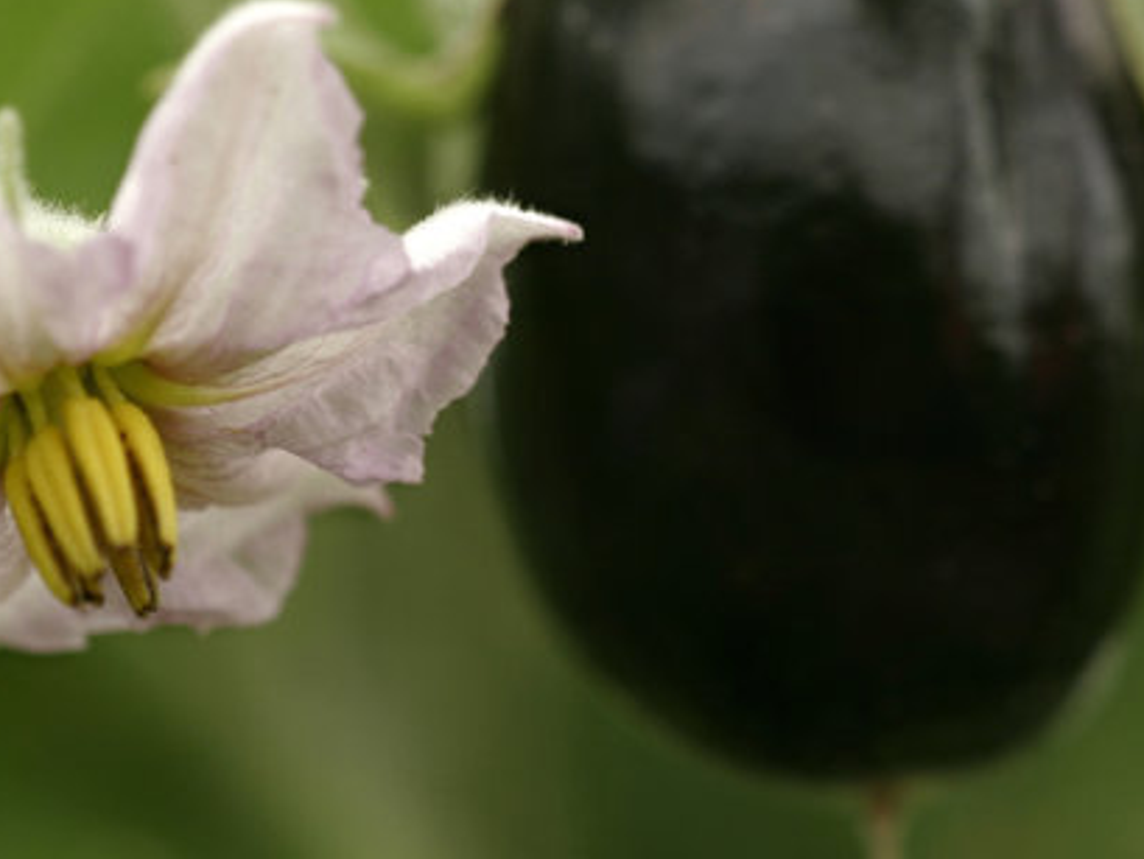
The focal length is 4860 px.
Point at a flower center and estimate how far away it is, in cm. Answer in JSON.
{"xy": [90, 485], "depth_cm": 22.3}
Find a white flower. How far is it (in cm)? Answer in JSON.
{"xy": [48, 390], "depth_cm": 22.7}
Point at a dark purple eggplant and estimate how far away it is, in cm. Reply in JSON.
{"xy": [823, 236], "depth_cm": 30.4}
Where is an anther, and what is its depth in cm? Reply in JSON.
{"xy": [149, 482], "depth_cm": 22.5}
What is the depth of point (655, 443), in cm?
30.9
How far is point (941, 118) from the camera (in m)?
0.306
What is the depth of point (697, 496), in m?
0.309
